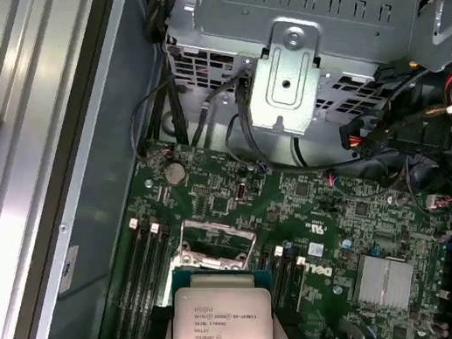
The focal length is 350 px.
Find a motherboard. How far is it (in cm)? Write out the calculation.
Location: (352, 254)
Endpoints: (117, 246), (443, 262)
Span in pixels = √((443 - 117)² + (262 - 246)²) = 326 px
Physical span ≈ 30.6 cm
Depth = focal length · physical span / span in pixels = 350 · 30.6 / 326 = 32.9 cm
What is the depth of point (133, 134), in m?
0.307
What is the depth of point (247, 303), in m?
0.145
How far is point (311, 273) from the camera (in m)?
0.324
